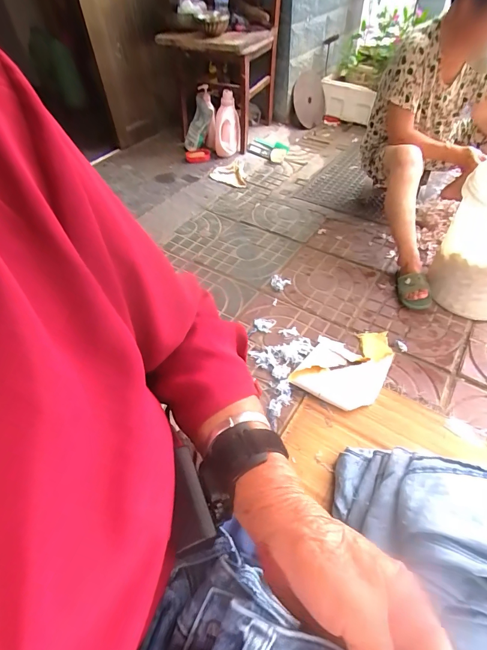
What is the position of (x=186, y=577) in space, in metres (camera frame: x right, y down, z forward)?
(-0.042, 0.186, 0.262)

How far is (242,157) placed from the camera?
1611 mm

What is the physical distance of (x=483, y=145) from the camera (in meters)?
1.315

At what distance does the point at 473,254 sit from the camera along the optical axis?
114.4 centimetres

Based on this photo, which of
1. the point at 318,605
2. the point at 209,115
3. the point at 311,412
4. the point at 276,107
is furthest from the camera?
the point at 276,107

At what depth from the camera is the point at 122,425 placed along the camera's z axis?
0.733 ft

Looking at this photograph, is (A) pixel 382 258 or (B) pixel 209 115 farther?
(B) pixel 209 115

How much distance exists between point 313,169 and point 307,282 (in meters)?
0.823

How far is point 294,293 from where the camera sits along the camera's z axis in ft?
3.882

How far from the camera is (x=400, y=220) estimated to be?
1171 millimetres

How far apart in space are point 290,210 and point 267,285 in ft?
1.505

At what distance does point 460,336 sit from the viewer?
1043 mm

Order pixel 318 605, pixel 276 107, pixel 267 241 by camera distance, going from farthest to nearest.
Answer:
pixel 276 107, pixel 267 241, pixel 318 605

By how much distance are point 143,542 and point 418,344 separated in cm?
99.5

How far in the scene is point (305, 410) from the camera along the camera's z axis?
35.87 inches

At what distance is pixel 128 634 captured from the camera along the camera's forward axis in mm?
195

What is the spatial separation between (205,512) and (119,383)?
0.361ft

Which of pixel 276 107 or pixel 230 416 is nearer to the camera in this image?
pixel 230 416

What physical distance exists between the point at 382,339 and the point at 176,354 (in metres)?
0.879

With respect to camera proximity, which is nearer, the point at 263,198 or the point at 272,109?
the point at 263,198

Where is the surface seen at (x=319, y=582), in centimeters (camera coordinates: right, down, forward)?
(4.2, 14.1, 19.6)

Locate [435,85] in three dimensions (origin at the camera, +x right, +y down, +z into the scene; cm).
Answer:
(60.3, -75.3, 112.1)

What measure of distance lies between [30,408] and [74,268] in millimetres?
75
